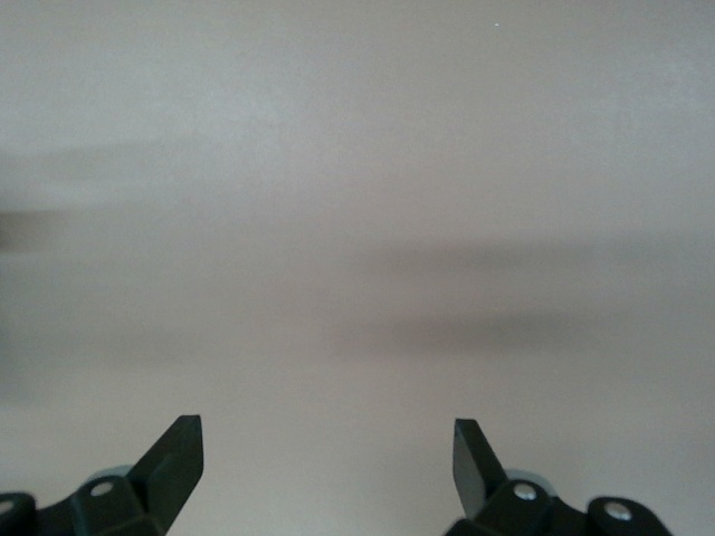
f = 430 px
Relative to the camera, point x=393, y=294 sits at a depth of 44 centimeters.
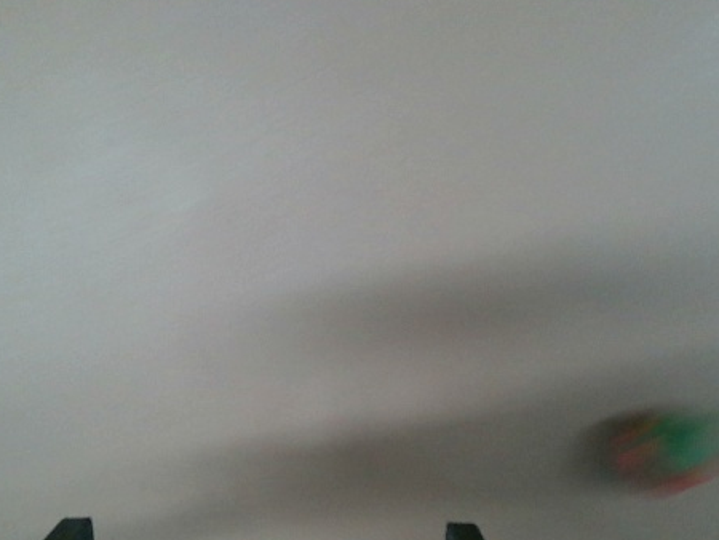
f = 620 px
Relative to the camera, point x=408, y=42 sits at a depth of 25 centimeters.
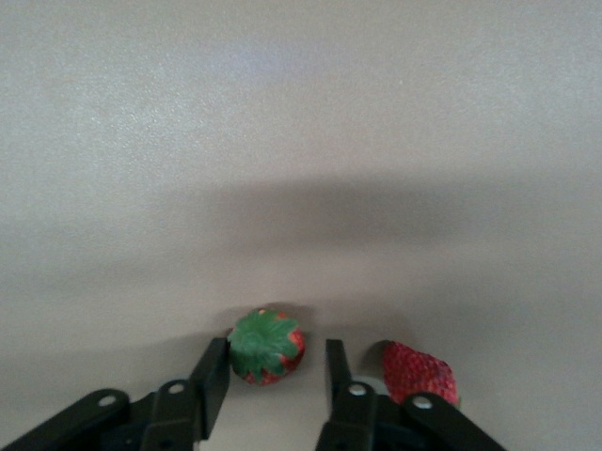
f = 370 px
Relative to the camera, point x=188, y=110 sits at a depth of 15 centimeters.
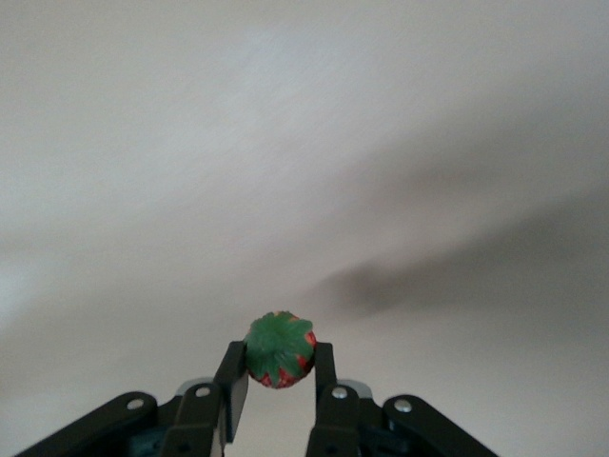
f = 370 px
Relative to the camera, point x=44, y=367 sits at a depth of 31 centimeters.
